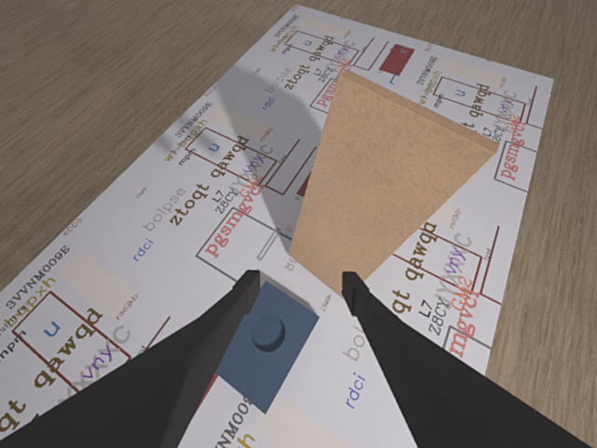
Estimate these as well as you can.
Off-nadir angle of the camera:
23°
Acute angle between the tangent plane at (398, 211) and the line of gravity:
18°
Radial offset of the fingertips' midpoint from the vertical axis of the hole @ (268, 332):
57mm
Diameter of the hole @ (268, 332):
43mm
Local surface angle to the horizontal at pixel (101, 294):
0°
